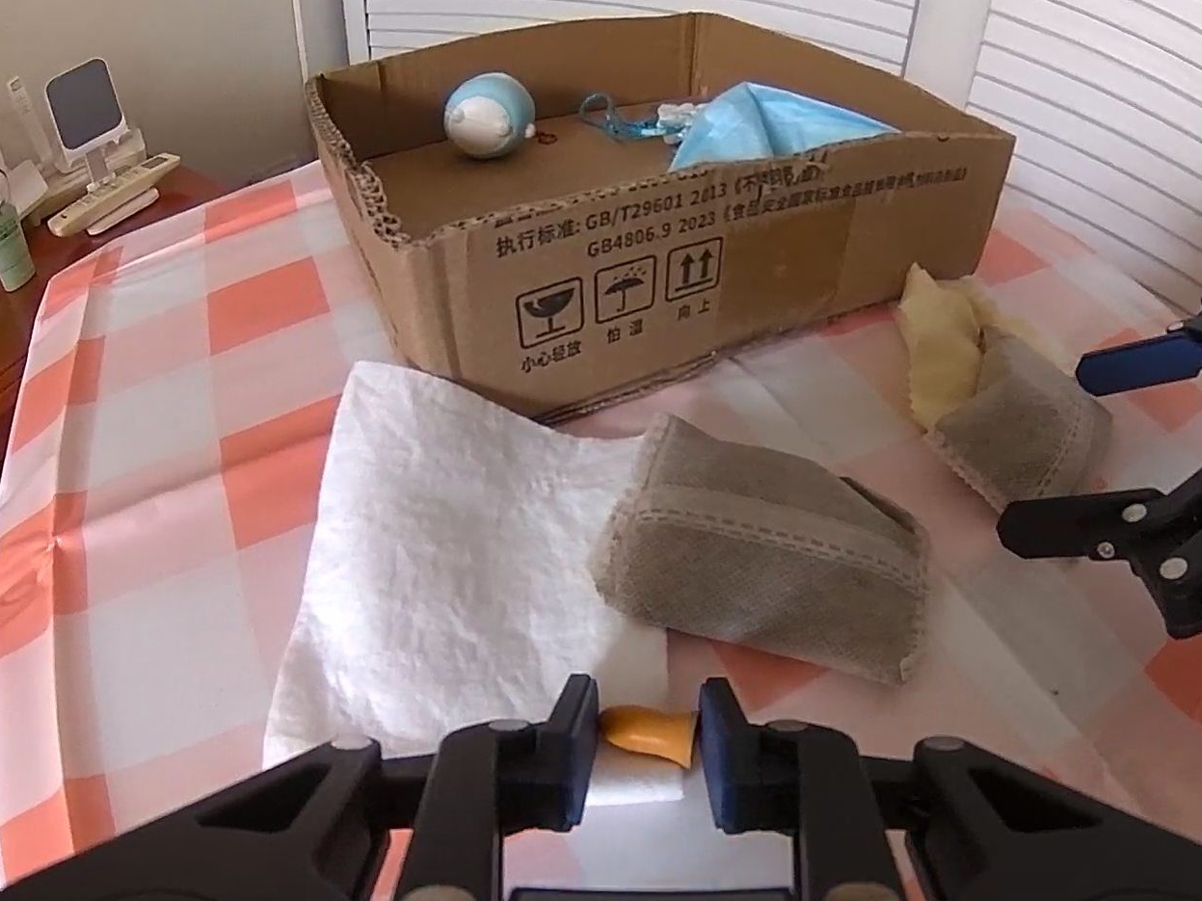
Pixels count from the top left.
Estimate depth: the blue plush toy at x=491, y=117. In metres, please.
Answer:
0.305 m
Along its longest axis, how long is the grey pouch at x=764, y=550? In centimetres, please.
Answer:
8.6 cm
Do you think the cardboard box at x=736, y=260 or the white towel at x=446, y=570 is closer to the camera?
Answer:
the white towel
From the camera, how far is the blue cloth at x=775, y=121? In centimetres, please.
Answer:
27.7 cm
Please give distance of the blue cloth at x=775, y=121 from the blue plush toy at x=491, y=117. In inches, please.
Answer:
5.4 in
